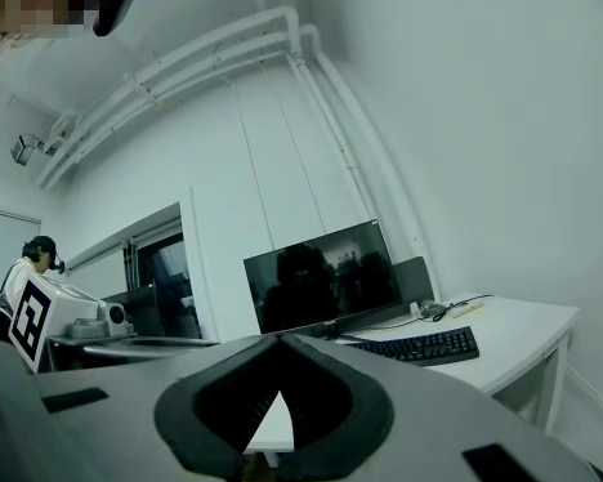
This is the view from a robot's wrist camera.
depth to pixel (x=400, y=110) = 1048 millimetres.
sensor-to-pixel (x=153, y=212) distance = 1229 millimetres.
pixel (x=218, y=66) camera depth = 1197 millimetres.
